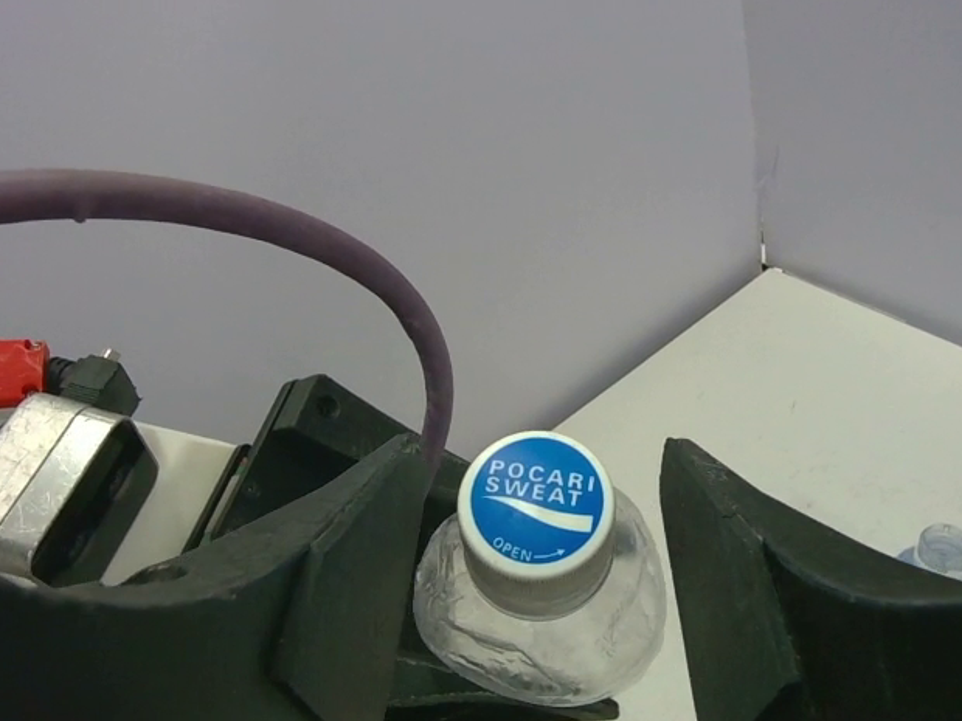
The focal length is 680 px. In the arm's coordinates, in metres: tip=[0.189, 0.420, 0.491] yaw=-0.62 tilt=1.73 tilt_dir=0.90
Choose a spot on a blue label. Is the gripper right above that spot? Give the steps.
Blue label: pixel (537, 489)
Spot straight below the gripper: below the image
Gap right in the image ≈ 0.004 m
Gap up in the image ≈ -0.024 m (measured parallel to the ground, though from here the point appears above the landing spot)
Image right, in the arm's axes = (cos(yaw), sin(yaw)) = (cos(-0.62), sin(-0.62)) = (0.814, -0.581)
Image up, in the arm's axes = (-sin(yaw), cos(yaw)) = (0.581, 0.814)
Move = gap right · image right + gap up · image up = 0.004 · (0.814, -0.581) + (-0.024) · (0.581, 0.814) = (-0.011, -0.022) m
New position = tip + move = (0.189, 0.420) + (-0.011, -0.022) = (0.178, 0.398) m
Length of the move = √((-0.011)² + (-0.022)²) = 0.025 m
Lined up (within 0.02 m)? 0.025 ≥ 0.02, so no
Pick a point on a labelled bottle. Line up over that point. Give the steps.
Labelled bottle: pixel (537, 589)
Spot straight below the gripper: below the image
Gap right in the image ≈ 0.002 m
Gap up in the image ≈ -0.038 m (measured parallel to the ground, though from here the point appears above the landing spot)
Image right, in the arm's axes = (cos(yaw), sin(yaw)) = (cos(-0.62), sin(-0.62)) = (0.814, -0.581)
Image up, in the arm's axes = (-sin(yaw), cos(yaw)) = (0.581, 0.814)
Move = gap right · image right + gap up · image up = 0.002 · (0.814, -0.581) + (-0.038) · (0.581, 0.814) = (-0.020, -0.032) m
New position = tip + move = (0.189, 0.420) + (-0.020, -0.032) = (0.169, 0.388) m
Length of the move = √((-0.020)² + (-0.032)²) = 0.038 m
Lined up already (within 0.02 m)? 0.038 ≥ 0.02, so no
